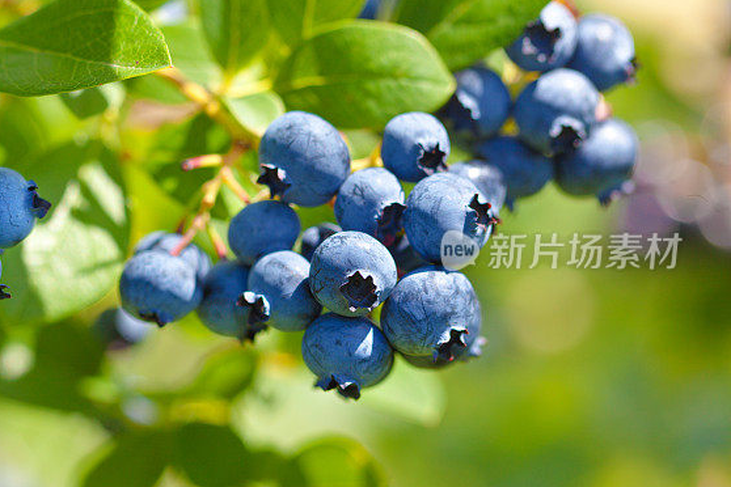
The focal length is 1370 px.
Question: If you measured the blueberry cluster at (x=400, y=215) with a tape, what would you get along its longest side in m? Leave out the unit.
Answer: 0.09

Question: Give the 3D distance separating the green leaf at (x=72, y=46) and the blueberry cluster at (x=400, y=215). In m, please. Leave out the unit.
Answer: 0.06

